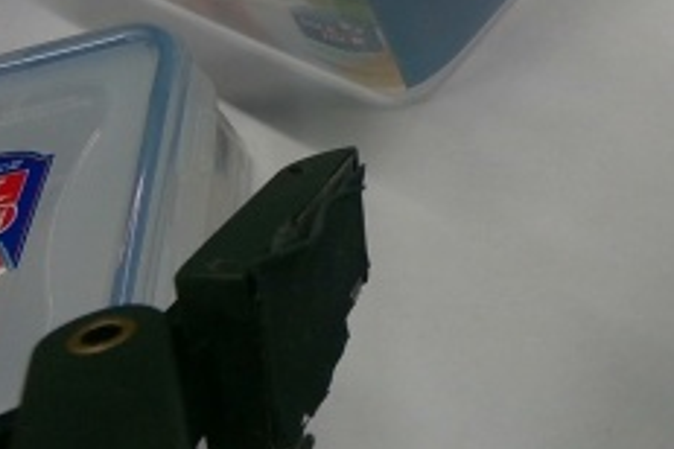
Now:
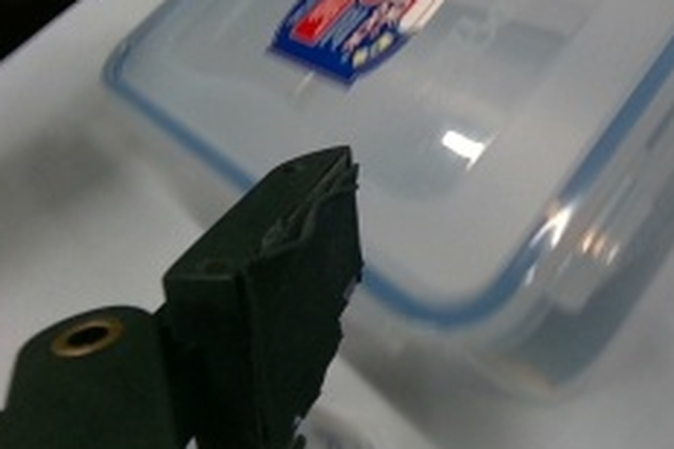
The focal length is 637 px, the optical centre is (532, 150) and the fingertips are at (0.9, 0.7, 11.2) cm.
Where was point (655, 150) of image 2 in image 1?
out of view
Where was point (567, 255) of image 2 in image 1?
out of view
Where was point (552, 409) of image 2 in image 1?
[403, 110]
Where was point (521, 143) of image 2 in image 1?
out of view
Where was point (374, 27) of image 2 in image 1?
out of view
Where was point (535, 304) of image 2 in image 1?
out of view
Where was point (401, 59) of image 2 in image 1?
out of view
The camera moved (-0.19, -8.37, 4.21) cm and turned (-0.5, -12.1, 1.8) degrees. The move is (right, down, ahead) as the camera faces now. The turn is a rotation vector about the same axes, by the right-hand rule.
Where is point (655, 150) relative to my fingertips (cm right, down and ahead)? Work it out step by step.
Same point in image 1: out of view, so can't triangulate
Estimated depth ≈ 13.9 cm
Right of the camera = (x - centre x) * depth / focal length = (655 - 532) * 13.9 / 637 = 2.7 cm
Down from the camera = (y - centre y) * depth / focal length = (150 - 150) * 13.9 / 637 = 0.0 cm
Offset = (right, down, depth) - fingertips = (2.7, 0.0, 13.9) - (0.9, 0.7, 11.2) = (1.8, -0.7, 2.7) cm
Between the fingers? no
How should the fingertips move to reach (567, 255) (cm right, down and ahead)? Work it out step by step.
Same point in image 1: out of view, so can't triangulate
Estimated depth ≈ 12.8 cm
Right of the camera = (x - centre x) * depth / focal length = (567 - 532) * 12.8 / 637 = 0.7 cm
Down from the camera = (y - centre y) * depth / focal length = (255 - 150) * 12.8 / 637 = 2.1 cm
Offset = (right, down, depth) - fingertips = (0.7, 2.1, 12.8) - (0.9, 0.7, 11.2) = (-0.2, 1.4, 1.6) cm
Between the fingers? no
